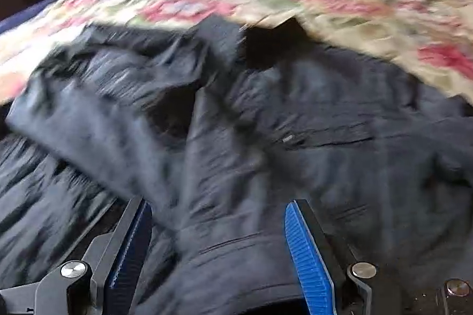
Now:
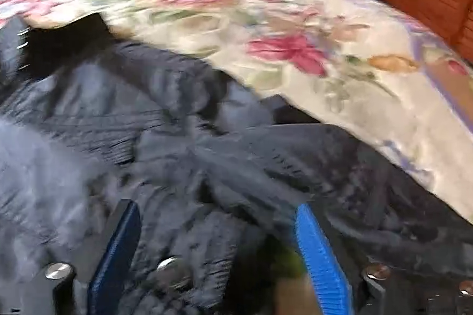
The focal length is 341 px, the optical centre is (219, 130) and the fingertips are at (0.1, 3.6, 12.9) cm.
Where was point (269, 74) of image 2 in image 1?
[442, 78]
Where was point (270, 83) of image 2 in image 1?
[445, 85]
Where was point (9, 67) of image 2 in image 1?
[226, 58]
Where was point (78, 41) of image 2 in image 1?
[288, 41]
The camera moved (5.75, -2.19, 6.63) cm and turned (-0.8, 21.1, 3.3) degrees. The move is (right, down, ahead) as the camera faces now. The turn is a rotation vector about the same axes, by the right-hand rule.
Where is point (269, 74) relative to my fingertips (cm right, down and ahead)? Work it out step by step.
Same point in image 1: (442, 78)
Lens distortion: too large to triangulate
Depth by eye ~ 32.4 cm
Right of the camera ~ 4.8 cm
Down from the camera ~ -5.5 cm
From the fingertips = (right, down, depth) - fingertips = (4.8, -5.5, 32.4) - (0.1, 3.6, 12.9) = (4.7, -9.1, 19.5) cm
Would the fingertips close on that exact spot? no
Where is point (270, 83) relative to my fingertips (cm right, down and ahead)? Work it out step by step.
Same point in image 1: (445, 85)
Lens distortion: too large to triangulate
Depth by eye ~ 30.8 cm
Right of the camera ~ 4.7 cm
Down from the camera ~ -4.4 cm
From the fingertips = (right, down, depth) - fingertips = (4.7, -4.4, 30.8) - (0.1, 3.6, 12.9) = (4.6, -8.0, 17.9) cm
Would the fingertips close on that exact spot? no
